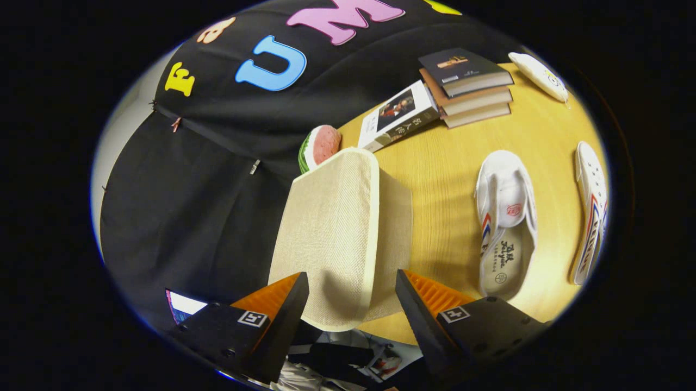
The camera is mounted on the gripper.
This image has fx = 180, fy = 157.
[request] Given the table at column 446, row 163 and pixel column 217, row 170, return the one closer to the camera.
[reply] the table at column 446, row 163
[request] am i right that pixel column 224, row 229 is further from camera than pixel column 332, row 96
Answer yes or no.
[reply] yes
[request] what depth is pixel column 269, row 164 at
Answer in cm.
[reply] roughly 110.9 centimeters
